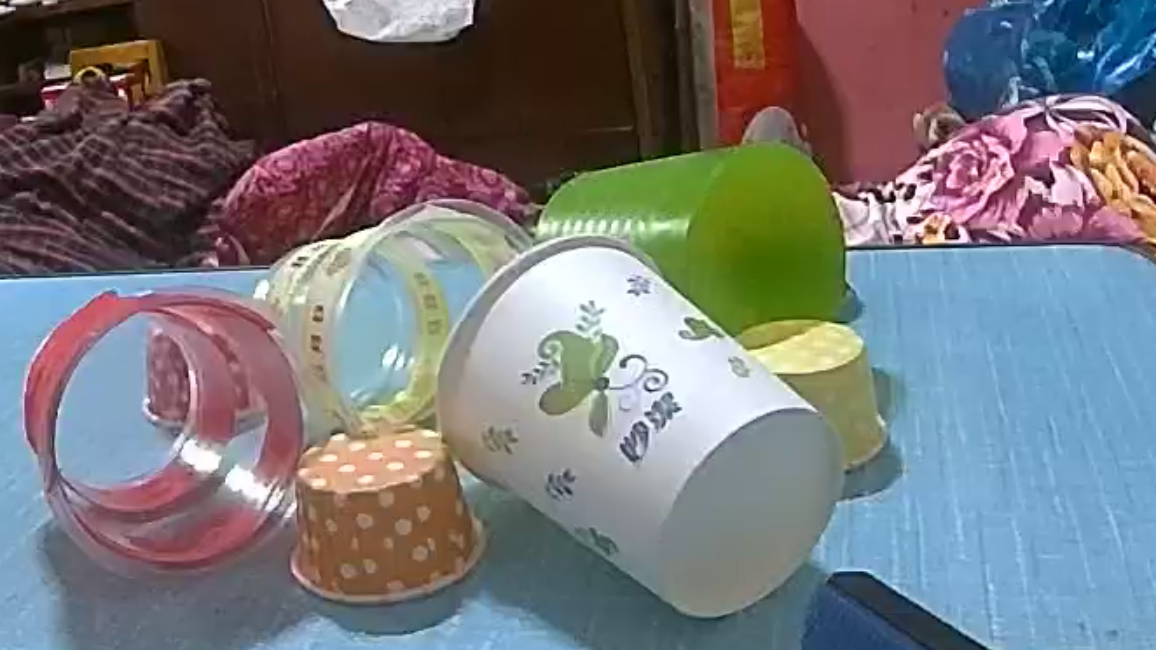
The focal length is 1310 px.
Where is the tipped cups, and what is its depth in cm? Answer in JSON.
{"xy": [633, 441], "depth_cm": 25.5}
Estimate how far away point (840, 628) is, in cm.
11.5
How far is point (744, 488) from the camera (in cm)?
24.8
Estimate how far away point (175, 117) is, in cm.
151.4
